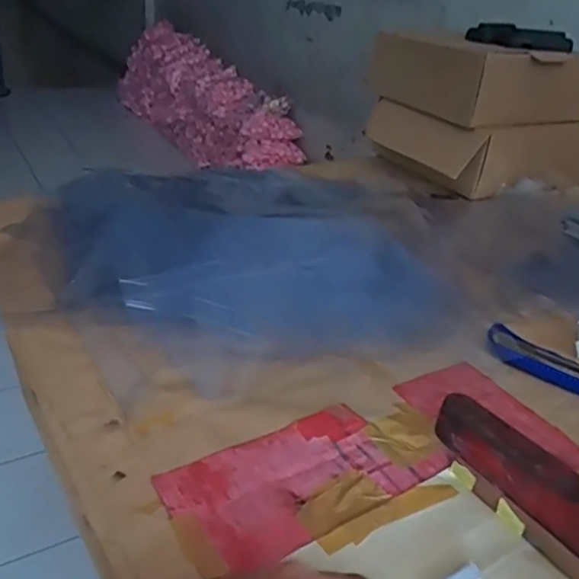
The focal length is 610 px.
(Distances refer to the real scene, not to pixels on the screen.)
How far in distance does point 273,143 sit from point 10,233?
2217mm

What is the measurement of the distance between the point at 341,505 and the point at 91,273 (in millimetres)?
327

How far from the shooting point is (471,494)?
0.42m

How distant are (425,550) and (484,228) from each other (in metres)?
0.63

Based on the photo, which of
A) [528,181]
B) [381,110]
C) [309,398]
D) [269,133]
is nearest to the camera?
[309,398]

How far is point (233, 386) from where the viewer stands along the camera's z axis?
0.49m

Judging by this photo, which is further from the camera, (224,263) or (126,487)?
(224,263)

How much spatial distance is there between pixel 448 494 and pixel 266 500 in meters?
0.13

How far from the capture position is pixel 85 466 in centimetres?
41.0

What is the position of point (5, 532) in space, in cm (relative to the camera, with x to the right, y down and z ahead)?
(-61.7, 52.9, 132.0)

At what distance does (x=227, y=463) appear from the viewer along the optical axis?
1.389 ft

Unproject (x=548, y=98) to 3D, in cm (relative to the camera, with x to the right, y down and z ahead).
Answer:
(38.1, -28.0, 89.9)

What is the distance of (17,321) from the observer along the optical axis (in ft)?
1.78

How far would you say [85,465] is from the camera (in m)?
0.41

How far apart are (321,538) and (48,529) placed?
3.779 ft

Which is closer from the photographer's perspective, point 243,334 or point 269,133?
point 243,334

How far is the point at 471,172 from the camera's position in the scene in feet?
2.90

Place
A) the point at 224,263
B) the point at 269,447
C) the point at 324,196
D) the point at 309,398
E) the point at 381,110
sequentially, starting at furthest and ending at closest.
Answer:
the point at 381,110 → the point at 324,196 → the point at 224,263 → the point at 309,398 → the point at 269,447

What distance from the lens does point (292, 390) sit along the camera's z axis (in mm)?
499

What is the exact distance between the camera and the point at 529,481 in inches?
14.53

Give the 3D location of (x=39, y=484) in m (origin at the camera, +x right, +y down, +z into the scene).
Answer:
(-0.581, 0.455, 1.416)

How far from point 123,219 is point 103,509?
32.5cm

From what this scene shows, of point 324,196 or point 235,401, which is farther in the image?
point 324,196
